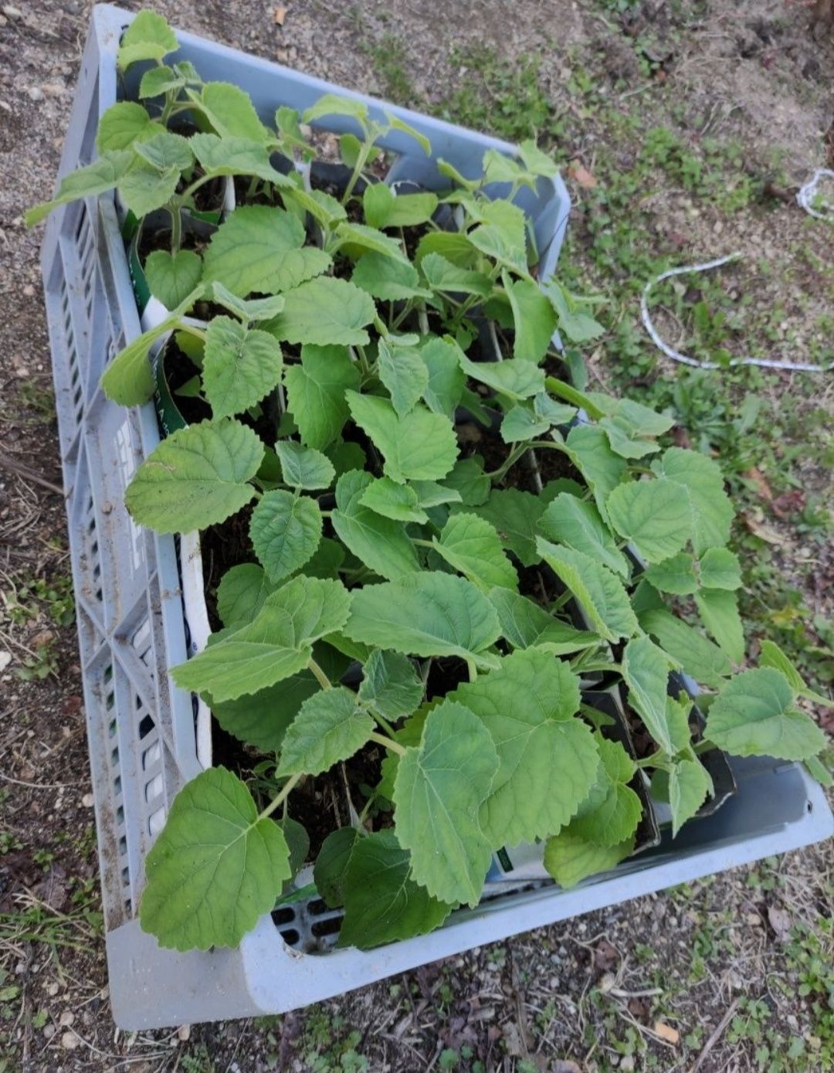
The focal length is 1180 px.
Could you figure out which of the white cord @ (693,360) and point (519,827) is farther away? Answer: The white cord @ (693,360)
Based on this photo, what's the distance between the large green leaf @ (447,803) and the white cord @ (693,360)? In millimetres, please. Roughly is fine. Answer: 733 millimetres
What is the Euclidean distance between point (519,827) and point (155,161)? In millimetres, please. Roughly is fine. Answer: 452 millimetres
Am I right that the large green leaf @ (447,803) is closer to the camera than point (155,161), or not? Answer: Yes
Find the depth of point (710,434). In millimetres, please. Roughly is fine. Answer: 1174 millimetres
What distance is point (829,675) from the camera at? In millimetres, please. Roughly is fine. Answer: 1107 millimetres
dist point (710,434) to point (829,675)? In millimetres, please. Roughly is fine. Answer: 259 millimetres
